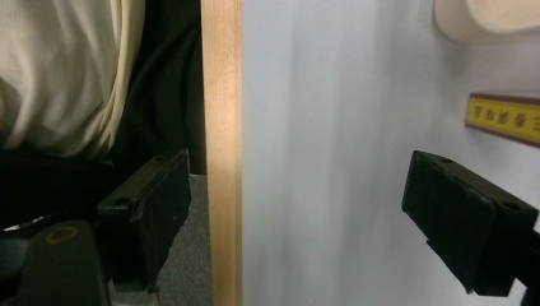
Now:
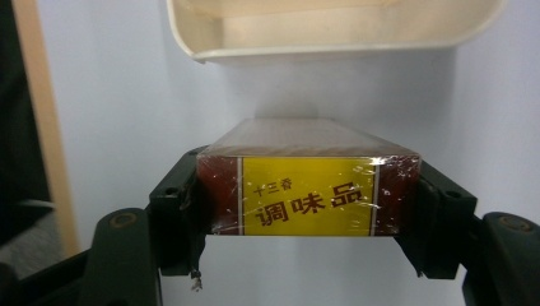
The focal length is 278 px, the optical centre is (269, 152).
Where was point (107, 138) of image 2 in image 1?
[291, 111]
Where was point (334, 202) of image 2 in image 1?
moved
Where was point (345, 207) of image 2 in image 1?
moved
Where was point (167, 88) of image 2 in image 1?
[370, 61]
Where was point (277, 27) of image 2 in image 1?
out of view
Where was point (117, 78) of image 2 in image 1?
[315, 46]
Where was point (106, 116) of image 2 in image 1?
[294, 87]
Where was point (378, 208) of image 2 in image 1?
moved
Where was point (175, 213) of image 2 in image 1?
on the gripper
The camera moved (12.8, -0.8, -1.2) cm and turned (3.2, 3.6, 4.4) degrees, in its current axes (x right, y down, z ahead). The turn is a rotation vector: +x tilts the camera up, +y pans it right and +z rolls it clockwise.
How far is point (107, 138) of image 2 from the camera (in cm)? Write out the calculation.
Same point in image 1: (291, 111)
Lens distortion: small
Without the rotation = (291, 111) rotated by (-3.2, -3.6, -4.4) degrees = (271, 126)
Parallax in x = 271 − 107 = 164 px
Pixels from centre = 271 − 269 = 2 px
Depth = (focal length × move right − pixels from centre × move ahead) ÷ parallax = (278 × 12.8 − 2 × (-1.2)) ÷ 164 = (3558.4 − (-2.4)) ÷ 164 = 3560.8 ÷ 164 = 21.7 cm
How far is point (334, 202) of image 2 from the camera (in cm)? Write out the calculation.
Same point in image 1: it moved, so can't triangulate
Depth ≈ 6.7 cm
